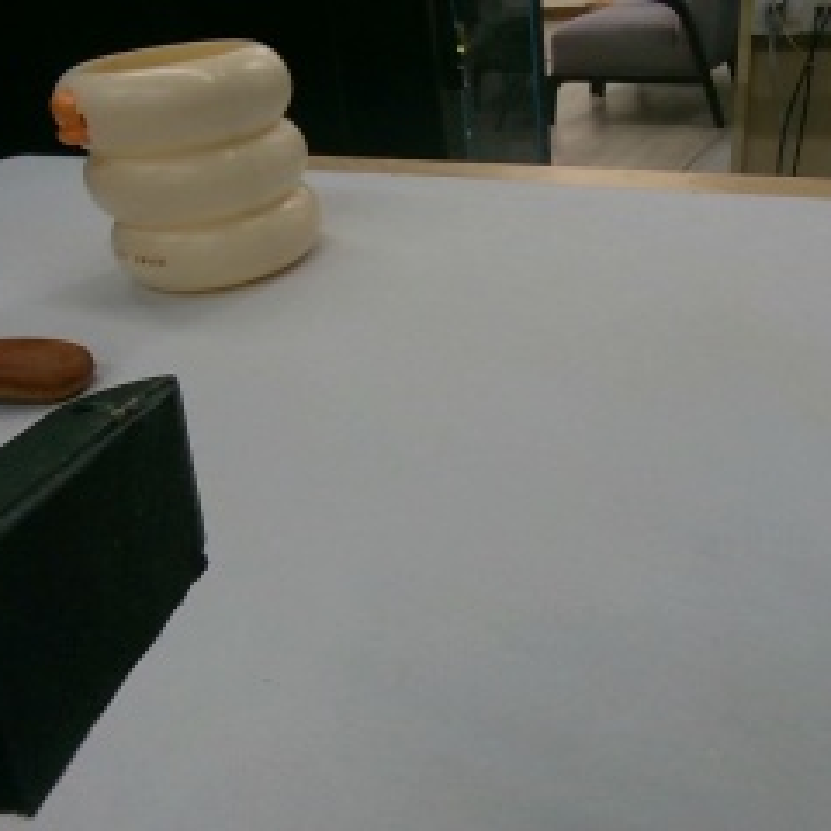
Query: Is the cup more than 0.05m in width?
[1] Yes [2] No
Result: [1]
